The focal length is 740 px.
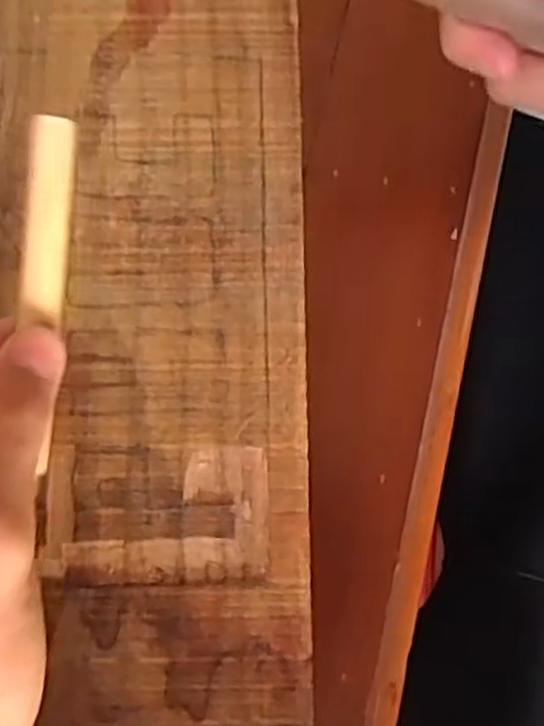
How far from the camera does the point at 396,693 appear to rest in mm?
249

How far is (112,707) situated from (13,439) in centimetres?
8.6

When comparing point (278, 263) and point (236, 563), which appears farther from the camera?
point (278, 263)

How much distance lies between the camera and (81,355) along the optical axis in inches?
9.14

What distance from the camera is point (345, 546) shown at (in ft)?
0.844

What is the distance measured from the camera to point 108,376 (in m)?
0.230

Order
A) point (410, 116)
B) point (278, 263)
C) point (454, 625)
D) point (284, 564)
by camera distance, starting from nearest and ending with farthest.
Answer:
point (284, 564) → point (278, 263) → point (410, 116) → point (454, 625)

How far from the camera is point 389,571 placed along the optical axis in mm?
260

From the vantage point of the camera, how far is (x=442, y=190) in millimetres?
302

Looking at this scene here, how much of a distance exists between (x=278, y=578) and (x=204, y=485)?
36mm

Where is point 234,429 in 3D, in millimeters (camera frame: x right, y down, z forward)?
(-12, 21, 228)

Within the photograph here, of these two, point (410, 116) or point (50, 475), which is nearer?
point (50, 475)

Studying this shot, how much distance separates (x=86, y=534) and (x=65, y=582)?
1.5 centimetres

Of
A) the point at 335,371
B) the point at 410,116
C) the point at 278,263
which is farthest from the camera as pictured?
the point at 410,116

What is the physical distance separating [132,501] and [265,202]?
107mm

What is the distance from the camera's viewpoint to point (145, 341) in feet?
0.768

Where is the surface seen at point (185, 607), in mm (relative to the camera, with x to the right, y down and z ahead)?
(-25, 72, 212)

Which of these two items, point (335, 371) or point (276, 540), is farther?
point (335, 371)

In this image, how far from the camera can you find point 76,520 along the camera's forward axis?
217 mm

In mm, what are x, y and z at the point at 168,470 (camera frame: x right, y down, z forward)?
(-32, 33, 223)

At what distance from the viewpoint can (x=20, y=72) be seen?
0.849 feet

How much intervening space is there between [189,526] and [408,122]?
186 millimetres

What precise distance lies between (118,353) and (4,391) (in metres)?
0.054
